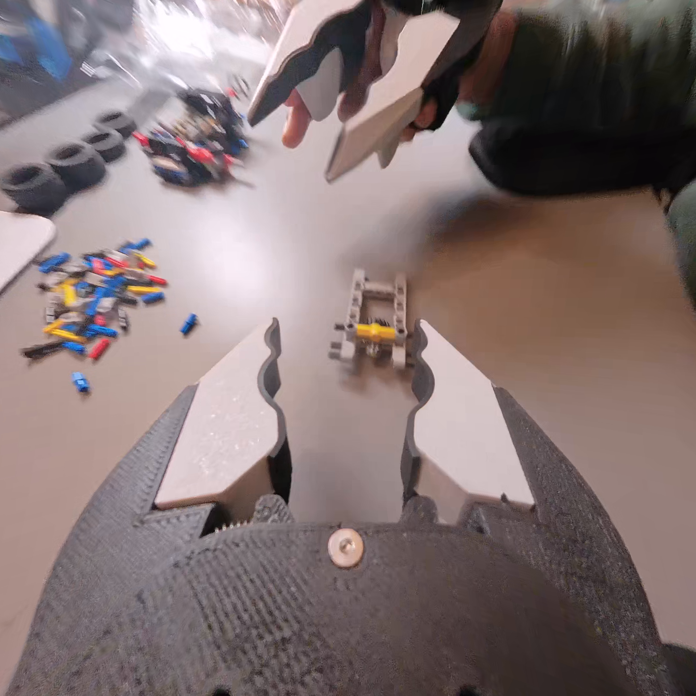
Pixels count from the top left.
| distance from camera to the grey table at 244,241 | 25.7 centimetres |
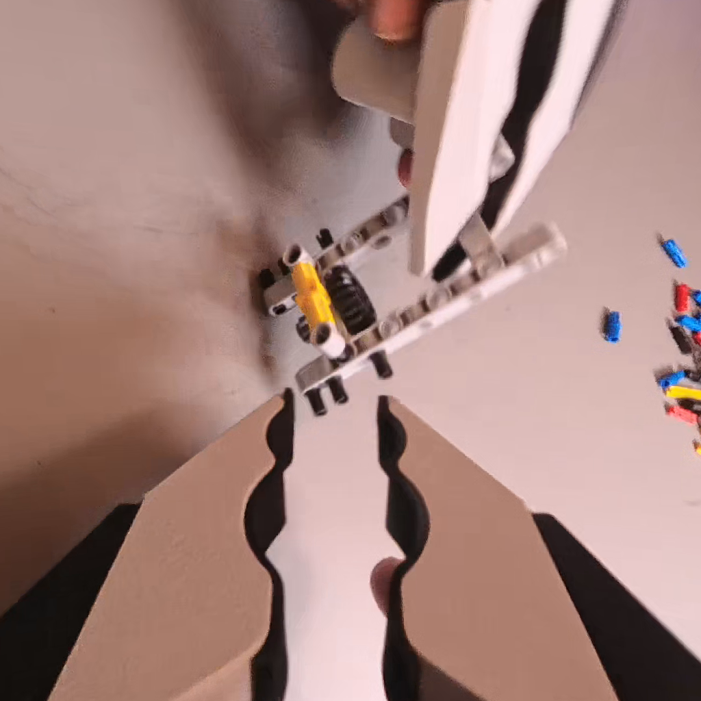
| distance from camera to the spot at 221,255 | 19.8 centimetres |
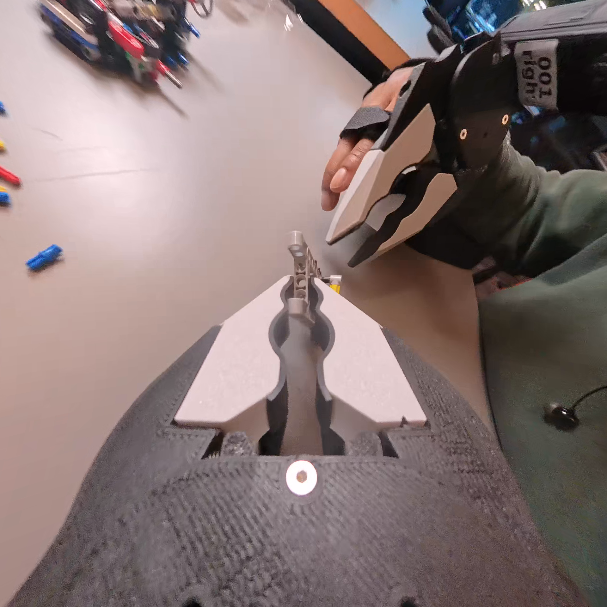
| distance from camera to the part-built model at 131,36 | 18.9 centimetres |
